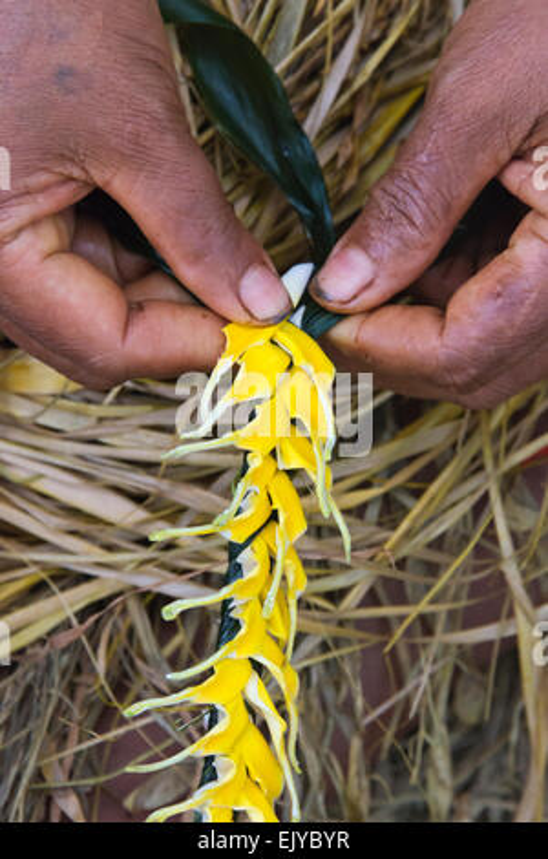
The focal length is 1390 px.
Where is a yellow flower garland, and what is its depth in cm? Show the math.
Location: (258, 571)
Endpoints: (229, 819), (284, 322)
Span in the image = sqrt((284 - 229)**2 + (819 - 322)**2) = 500 px
Physical span ~ 13.5 cm
Depth = focal length * physical span / span in the image = 1390 * 13.5 / 500 = 37.5 cm
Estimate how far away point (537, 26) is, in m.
0.408
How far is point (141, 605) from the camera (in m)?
0.507
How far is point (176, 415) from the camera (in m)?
0.494
